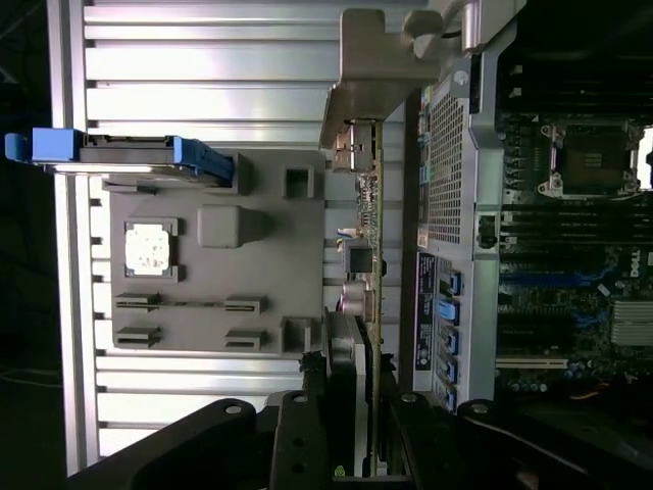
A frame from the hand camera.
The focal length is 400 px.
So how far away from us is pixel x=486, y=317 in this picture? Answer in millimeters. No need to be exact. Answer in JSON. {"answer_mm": 244}
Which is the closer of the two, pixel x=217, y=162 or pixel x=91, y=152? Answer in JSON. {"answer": "pixel x=91, y=152"}
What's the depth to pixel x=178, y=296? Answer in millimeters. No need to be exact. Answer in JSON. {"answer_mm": 411}
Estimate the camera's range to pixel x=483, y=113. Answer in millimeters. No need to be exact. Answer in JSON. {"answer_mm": 250}
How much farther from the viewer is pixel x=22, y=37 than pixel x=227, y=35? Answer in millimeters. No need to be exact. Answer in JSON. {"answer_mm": 850}
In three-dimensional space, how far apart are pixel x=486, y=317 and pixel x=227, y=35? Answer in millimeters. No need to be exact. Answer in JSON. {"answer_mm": 356}
